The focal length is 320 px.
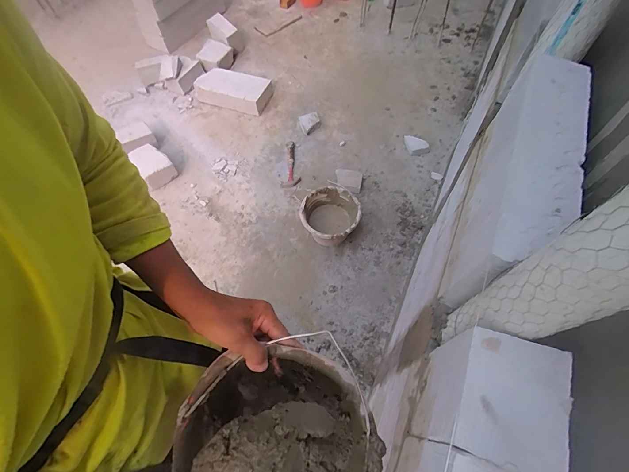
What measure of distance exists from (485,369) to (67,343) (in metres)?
0.377

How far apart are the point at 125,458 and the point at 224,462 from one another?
0.447ft

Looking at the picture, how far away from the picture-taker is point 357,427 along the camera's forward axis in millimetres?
437

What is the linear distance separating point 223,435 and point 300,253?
1112 mm

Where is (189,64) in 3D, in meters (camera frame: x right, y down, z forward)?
(-0.816, -1.112, 2.094)

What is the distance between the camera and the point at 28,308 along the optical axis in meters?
0.187

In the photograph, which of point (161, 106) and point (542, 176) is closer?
point (542, 176)

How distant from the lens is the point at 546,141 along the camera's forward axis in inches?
21.29

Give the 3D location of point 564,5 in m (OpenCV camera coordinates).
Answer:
(0.478, -0.440, 0.614)

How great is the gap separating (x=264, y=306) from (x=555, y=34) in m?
0.751

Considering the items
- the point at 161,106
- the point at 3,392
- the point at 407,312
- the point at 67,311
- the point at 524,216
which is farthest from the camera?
the point at 161,106

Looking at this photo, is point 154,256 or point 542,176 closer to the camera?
point 154,256

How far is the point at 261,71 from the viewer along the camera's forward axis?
2.198 m

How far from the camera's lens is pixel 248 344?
0.358m

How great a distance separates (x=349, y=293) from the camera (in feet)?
4.321

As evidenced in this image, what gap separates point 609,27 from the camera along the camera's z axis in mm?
594

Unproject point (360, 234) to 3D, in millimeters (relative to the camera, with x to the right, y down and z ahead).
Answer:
(210, -9, 1464)

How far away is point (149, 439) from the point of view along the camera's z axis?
36.6cm

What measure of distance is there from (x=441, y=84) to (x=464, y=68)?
0.859ft

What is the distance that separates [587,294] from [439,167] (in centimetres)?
152.8

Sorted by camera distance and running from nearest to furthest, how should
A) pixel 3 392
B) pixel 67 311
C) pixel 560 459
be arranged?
1. pixel 3 392
2. pixel 67 311
3. pixel 560 459

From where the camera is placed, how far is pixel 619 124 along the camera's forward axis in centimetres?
53.5

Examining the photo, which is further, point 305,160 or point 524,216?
point 305,160
